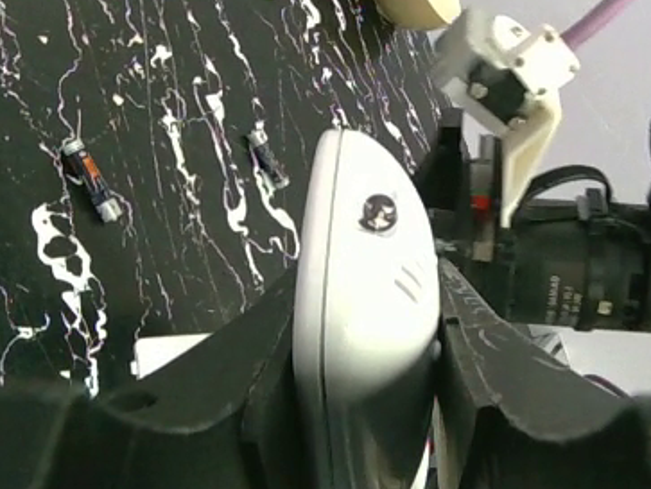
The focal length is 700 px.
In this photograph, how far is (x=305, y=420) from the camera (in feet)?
0.31

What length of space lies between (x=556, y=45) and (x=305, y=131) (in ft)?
1.03

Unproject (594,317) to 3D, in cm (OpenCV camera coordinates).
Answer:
(11.4, 3.1, 29.2)

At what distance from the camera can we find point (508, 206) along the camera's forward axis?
0.27 meters

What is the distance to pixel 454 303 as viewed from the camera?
0.11 meters

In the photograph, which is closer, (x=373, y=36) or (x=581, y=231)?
(x=581, y=231)

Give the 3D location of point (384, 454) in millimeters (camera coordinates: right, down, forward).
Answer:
(8, 29, 98)

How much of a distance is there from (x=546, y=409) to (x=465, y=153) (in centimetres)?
26.7

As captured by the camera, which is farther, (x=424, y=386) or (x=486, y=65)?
(x=486, y=65)

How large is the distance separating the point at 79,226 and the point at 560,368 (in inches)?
11.78

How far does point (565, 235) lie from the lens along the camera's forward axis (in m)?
0.29

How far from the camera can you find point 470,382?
83 mm

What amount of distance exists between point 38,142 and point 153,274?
8.7 centimetres

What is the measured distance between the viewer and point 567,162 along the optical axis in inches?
32.19

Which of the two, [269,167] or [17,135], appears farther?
[269,167]

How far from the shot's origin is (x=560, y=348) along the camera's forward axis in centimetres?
86.4

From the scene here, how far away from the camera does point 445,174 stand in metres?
0.32
